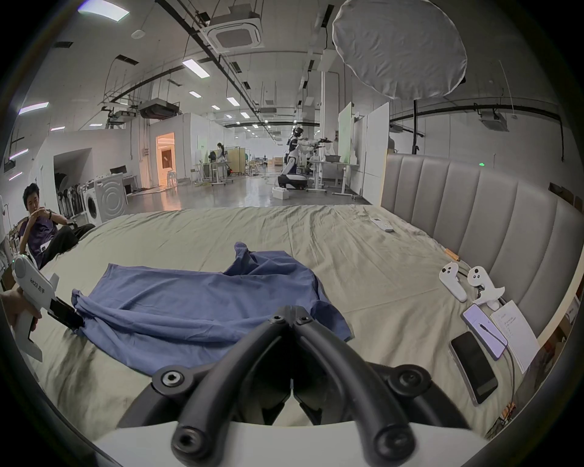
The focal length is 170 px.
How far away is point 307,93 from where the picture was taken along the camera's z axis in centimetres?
550.4

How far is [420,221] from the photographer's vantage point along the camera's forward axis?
66.3 cm

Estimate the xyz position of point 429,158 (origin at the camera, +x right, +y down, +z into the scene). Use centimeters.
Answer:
(62.9, -34.6, 57.5)

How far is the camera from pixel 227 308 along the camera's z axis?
0.308 m

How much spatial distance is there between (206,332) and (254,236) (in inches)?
15.67

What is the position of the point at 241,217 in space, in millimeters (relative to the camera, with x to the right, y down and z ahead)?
(-246, -80, 808)

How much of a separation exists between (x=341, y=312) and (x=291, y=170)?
4130mm

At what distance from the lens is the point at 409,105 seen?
505.4 cm

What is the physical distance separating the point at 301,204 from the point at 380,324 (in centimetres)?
275.5

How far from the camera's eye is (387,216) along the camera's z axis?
0.825 metres

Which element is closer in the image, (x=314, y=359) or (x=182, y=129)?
(x=314, y=359)

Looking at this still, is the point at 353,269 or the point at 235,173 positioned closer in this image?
the point at 353,269

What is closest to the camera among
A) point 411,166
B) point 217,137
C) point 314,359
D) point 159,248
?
point 314,359

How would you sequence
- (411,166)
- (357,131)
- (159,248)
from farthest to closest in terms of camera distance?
(357,131), (411,166), (159,248)

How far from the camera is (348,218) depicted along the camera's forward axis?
815 mm

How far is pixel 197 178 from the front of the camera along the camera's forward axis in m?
5.804

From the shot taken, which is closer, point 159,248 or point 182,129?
point 159,248

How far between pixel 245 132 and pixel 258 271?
7.740 meters

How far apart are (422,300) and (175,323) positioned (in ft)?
1.725

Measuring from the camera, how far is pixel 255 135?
6.518 meters

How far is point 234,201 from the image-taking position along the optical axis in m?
3.205

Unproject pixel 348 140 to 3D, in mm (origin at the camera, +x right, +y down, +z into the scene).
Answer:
(1260, -2086, 3393)

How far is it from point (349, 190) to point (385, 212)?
347.3cm
